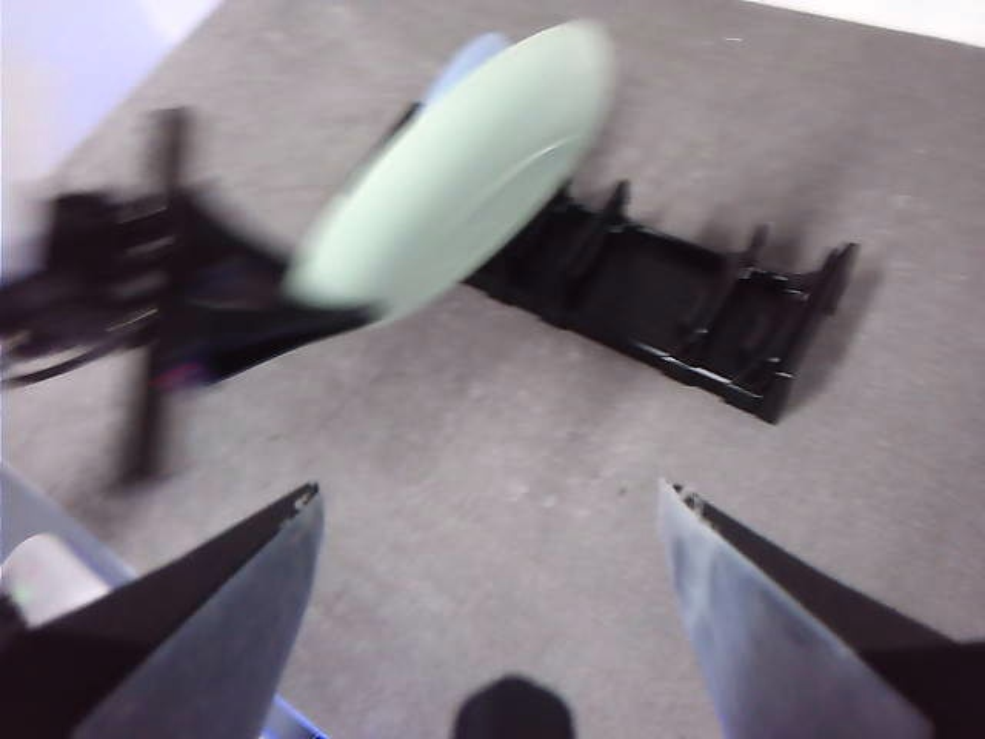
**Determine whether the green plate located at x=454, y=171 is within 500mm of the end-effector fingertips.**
Yes.

